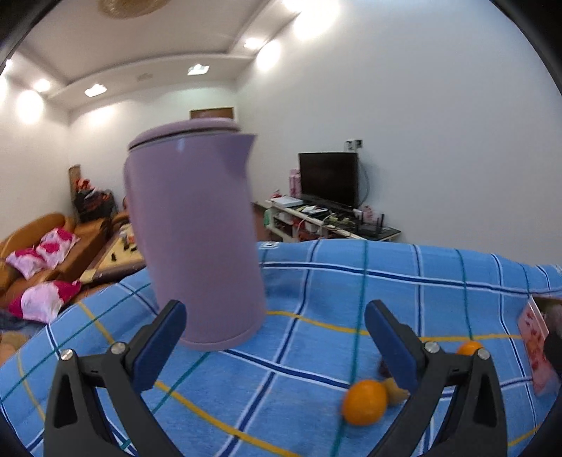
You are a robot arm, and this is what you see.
From the camera, how far is the tall lilac lidded jug seen at column 197, row 239? Use centimetres. Roughly is fine. Tell me briefly. -> The tall lilac lidded jug seen at column 197, row 239 sits about 18 centimeters away.
I'd like to know which is nearer the camera: pixel column 338, row 139 or pixel column 109, row 263. Tell me briefly. -> Pixel column 109, row 263 is closer.
How far does pixel column 155, row 368 lie from the point of view of this shot? Use centimetres. Roughly is fine. Tell me briefly. -> About 7 centimeters from the camera.
Let me know how far beyond pixel column 283, row 226 pixel column 203, row 87 sits along the viewing direction. Use centimetres. Roughly is fine. Tell me briefly. -> Estimated 101 centimeters.
How far apart, point to point, are the tall lilac lidded jug seen at column 197, row 239 and pixel column 203, row 87? Use centimetres. Roughly is fine. Tell me briefly. -> The distance is about 466 centimeters.
Pixel column 256, row 184 or pixel column 334, row 215: which one is nearer the camera? Tell me briefly. -> Pixel column 334, row 215.
